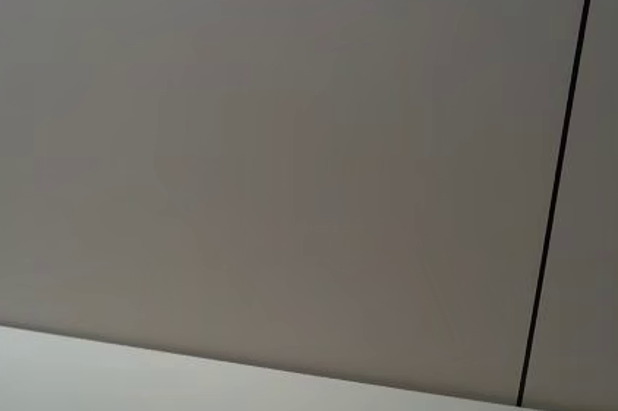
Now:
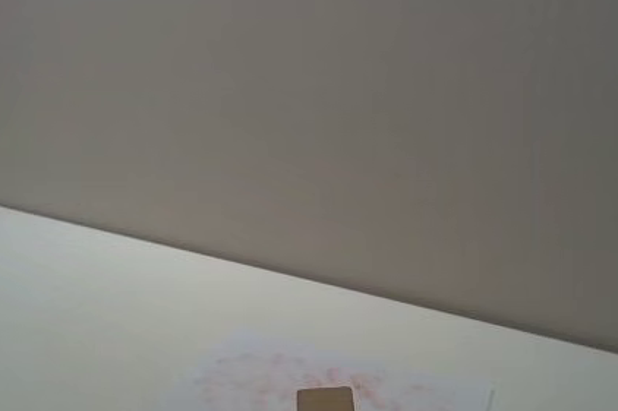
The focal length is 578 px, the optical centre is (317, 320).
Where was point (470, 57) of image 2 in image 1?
[325, 157]
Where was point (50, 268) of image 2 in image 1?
out of view
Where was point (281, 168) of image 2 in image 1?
[162, 255]
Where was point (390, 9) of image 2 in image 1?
[251, 115]
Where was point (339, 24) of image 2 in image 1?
[206, 126]
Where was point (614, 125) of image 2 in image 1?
[448, 212]
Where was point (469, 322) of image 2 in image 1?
[346, 387]
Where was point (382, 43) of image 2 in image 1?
[247, 143]
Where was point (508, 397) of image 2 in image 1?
out of view
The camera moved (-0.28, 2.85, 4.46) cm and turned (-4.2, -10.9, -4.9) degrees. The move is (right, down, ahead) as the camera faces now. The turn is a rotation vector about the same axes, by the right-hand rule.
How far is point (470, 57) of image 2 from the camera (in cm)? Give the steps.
In image 1: (325, 157)
Lens distortion: small
With the camera's turn undone = (325, 157) rotated by (4.2, 10.9, 4.9) degrees = (455, 112)
Shift in y = 112 - 57 = 55 px
Pixels from centre = 112 - 320 = -208 px
Depth = (focal length * move down - pixels from centre * move ahead) / shift = (578 * 2.85 - (-208) * 4.46) / 55 = (1647.3 - (-927.68)) / 55 = 2574.98 / 55 = 46.8 cm
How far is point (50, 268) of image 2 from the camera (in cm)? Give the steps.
In image 1: out of view, so can't triangulate
Estimated depth: about 57.2 cm
